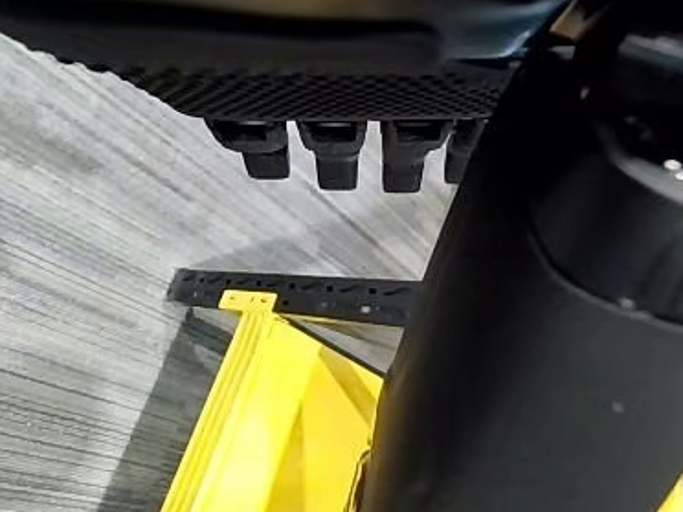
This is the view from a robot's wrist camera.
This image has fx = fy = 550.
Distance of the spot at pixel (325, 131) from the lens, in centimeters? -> 12.1 cm
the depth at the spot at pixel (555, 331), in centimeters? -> 6.3 cm
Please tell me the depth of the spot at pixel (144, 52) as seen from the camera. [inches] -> 2.5 in
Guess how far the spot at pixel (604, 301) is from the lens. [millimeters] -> 60 mm
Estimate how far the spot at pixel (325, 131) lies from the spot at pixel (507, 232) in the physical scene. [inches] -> 2.6 in
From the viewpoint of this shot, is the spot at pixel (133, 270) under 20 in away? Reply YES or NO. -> NO
